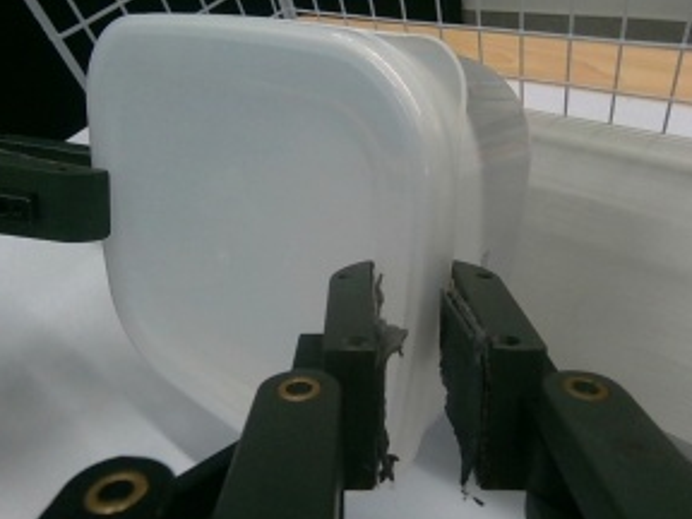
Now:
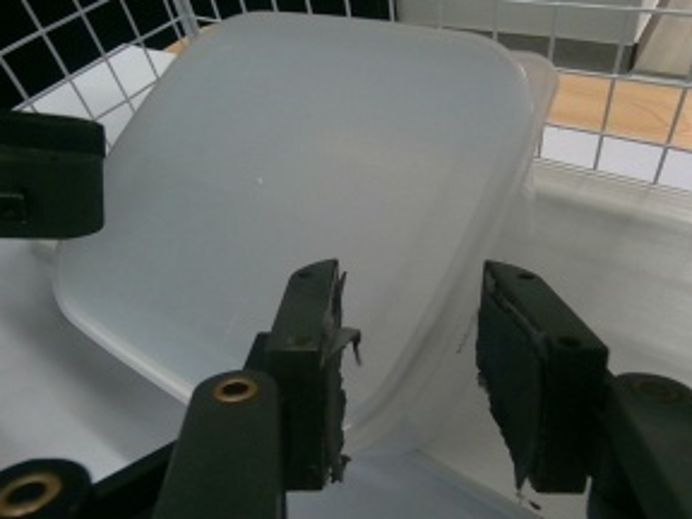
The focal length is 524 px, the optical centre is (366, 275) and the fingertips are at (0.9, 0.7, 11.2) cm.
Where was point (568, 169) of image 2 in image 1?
[638, 133]
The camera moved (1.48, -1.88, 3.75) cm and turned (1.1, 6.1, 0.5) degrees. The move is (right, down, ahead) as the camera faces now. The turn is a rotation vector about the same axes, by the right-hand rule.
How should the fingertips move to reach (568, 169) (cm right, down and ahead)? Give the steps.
In image 1: (638, 133)
Lens distortion: small
Corrected for the turn = (638, 133) rotated by (-1.1, -6.1, -0.5) degrees = (568, 148)
Shift in y = 148 - 169 = -21 px
Pixels from centre = 148 - 275 = -127 px
Depth = (focal length × move down - pixels from centre × move ahead) / shift = (524 × (-1.88) - (-127) × 3.75) / (-21) = (-985.12 - (-476.25)) / (-21) = -508.87 / (-21) = 24.2 cm
Right of the camera = (x - centre x) × depth / focal length = (568 - 366) × 24.2 / 524 = 9.3 cm
Down from the camera = (y - centre y) × depth / focal length = (169 - 275) × 24.2 / 524 = -4.9 cm
Offset = (right, down, depth) - fingertips = (9.3, -4.9, 24.2) - (0.9, 0.7, 11.2) = (8.4, -5.6, 13.0) cm
Would the fingertips close on that exact spot? no
